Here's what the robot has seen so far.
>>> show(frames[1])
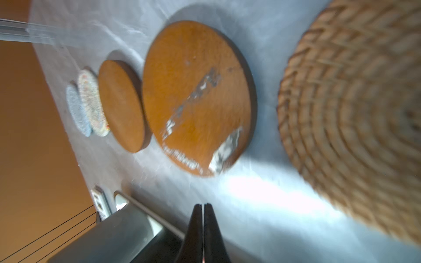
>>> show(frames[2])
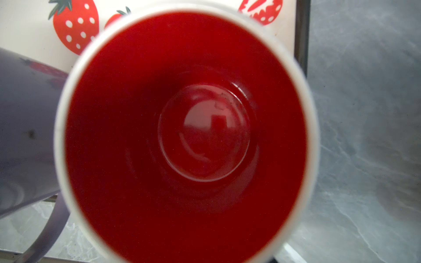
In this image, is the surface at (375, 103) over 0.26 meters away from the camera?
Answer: No
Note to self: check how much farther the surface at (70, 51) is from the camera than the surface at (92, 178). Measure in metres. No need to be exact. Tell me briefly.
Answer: Around 0.08 meters deeper.
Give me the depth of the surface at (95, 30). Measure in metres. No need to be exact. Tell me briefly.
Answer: I'd say 0.14 meters.
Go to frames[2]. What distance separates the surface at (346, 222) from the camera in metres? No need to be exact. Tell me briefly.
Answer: The surface at (346, 222) sits about 0.12 meters away.
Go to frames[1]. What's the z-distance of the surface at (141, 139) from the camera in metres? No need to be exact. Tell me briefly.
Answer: Maybe 0.17 meters.
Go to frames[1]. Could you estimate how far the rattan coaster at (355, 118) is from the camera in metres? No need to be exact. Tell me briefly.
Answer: Somewhere near 0.06 meters.
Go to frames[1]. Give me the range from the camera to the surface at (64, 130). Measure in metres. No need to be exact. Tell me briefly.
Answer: I'd say 0.53 meters.
